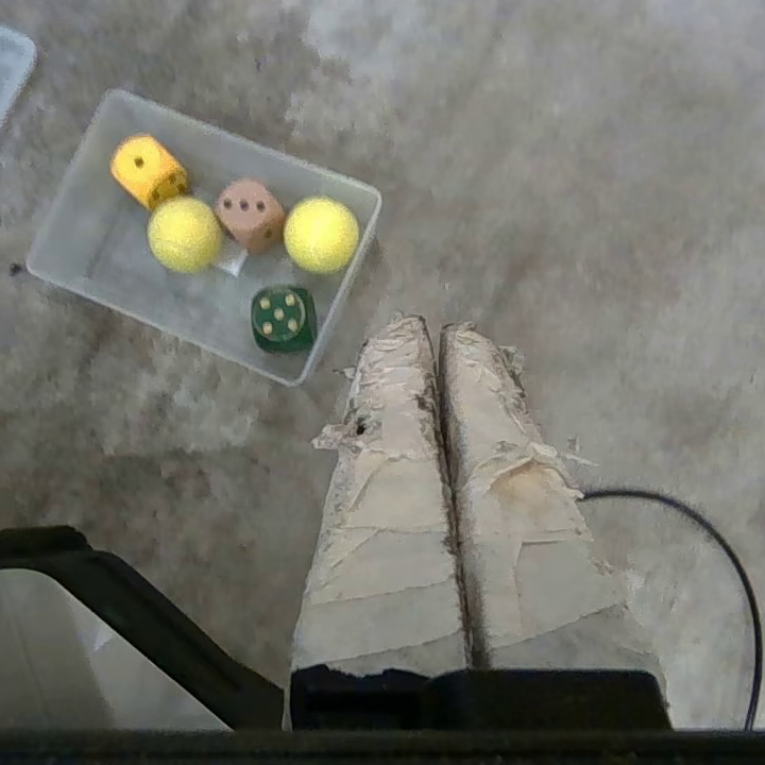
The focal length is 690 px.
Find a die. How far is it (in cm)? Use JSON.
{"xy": [251, 214], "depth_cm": 59.5}
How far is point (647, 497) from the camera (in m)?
0.60
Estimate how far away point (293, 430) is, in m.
0.63
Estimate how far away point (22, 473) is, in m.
0.64
